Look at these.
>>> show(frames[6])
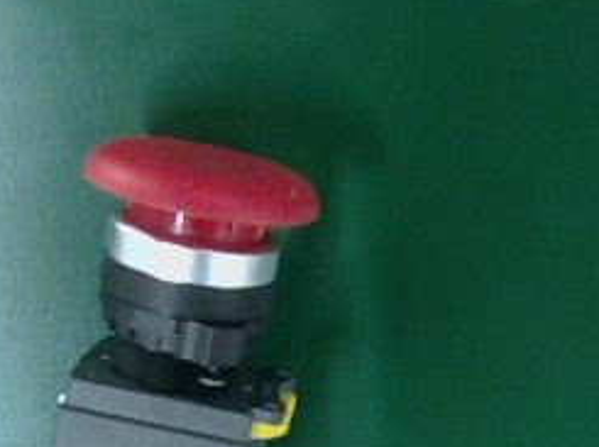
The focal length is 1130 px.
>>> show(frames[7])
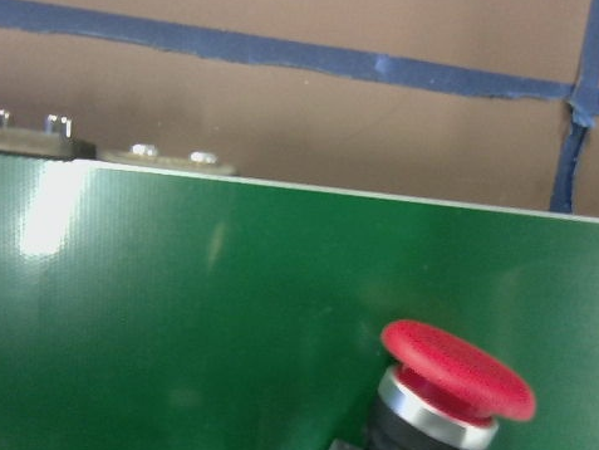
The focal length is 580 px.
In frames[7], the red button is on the right.
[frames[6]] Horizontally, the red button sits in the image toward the left.
